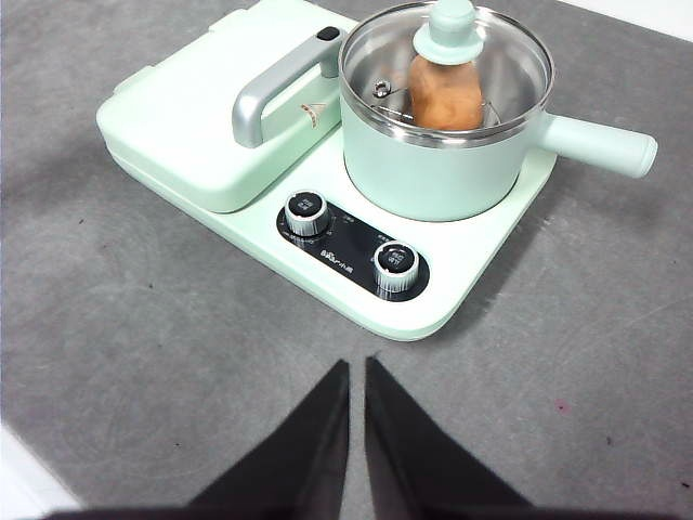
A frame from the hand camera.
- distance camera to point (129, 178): 49.6 centimeters
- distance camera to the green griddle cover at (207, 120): 41.0 centimeters
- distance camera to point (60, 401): 36.9 centimeters
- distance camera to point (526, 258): 43.5 centimeters
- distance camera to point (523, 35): 36.9 centimeters
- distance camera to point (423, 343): 39.1 centimeters
